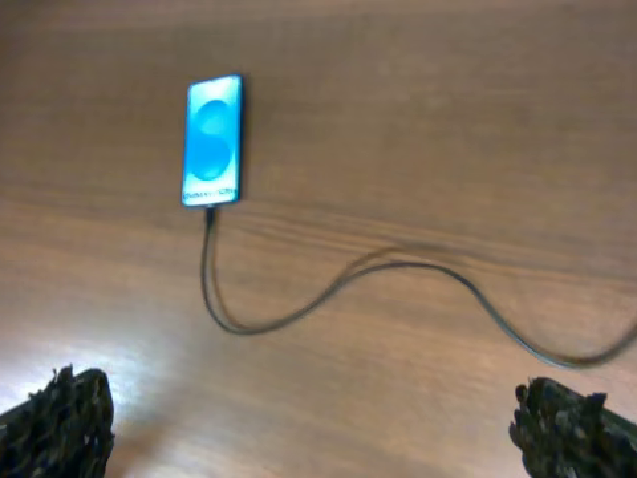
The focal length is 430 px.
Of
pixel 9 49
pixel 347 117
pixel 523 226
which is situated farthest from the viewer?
pixel 9 49

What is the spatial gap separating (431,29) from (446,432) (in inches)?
16.21

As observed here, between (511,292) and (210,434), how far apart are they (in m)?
0.34

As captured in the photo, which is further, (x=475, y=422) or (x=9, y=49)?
(x=9, y=49)

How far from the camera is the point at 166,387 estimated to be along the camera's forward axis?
487mm

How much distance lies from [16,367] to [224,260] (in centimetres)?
32.9

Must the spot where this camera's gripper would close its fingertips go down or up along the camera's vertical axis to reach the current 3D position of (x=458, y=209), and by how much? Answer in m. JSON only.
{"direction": "up", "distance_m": 0.064}

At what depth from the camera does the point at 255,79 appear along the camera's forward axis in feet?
1.73

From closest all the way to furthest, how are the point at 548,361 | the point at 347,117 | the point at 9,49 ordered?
the point at 548,361
the point at 347,117
the point at 9,49

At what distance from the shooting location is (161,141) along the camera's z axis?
1.817 ft

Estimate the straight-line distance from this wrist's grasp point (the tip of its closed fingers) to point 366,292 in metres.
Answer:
0.34

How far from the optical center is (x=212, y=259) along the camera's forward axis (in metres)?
0.50

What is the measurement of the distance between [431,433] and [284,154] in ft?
1.07

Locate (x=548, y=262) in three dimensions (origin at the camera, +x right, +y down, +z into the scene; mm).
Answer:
(210, 21, 389)

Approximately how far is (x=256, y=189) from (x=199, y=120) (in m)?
0.12

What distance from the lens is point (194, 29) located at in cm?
57.1

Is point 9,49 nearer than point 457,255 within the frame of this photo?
No

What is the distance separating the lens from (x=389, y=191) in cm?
44.8

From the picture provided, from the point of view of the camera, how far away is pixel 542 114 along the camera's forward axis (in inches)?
16.34

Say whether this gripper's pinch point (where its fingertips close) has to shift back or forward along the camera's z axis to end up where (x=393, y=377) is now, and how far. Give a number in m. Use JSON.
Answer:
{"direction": "forward", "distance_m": 0.318}

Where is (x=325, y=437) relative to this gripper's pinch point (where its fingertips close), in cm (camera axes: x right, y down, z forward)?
(0.7, 16.0, 32.8)

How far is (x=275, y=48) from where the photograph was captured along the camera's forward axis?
20.68 inches

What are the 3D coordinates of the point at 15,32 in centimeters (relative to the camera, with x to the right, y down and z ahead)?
(-48.8, -33.2, 68.8)

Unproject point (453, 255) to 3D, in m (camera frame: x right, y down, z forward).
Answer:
(0.131, 0.016, 0.417)

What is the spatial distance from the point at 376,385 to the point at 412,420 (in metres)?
0.04

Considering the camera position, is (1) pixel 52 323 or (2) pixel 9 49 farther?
(2) pixel 9 49

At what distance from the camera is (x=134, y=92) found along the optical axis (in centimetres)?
58.4
